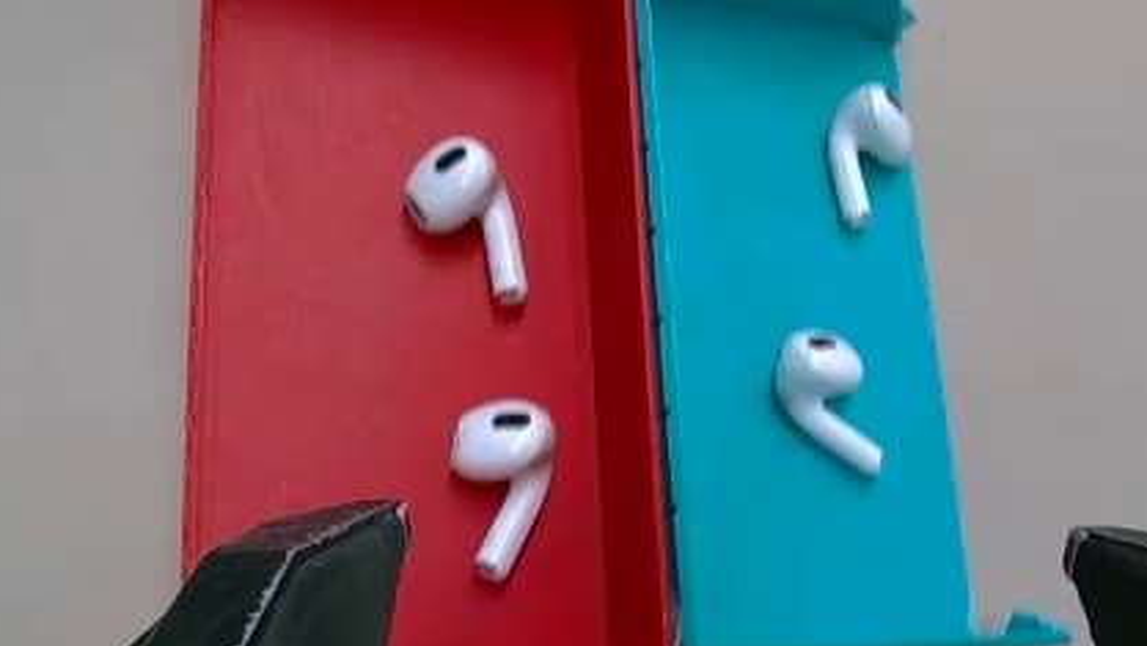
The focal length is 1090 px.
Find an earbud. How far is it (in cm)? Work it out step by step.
Position in the image: (452, 185)
Endpoints: (424, 158), (521, 255)
Size in the image = √((521 - 424)² + (255 - 158)²) = 137 px
Actual size ≈ 2.3 cm
Distance from the camera = focal length × actual size / size in the image = 1090 × 2.3 / 137 = 18.3 cm
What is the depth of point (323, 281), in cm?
18.7
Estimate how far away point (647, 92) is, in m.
0.18
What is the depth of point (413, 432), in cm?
18.5
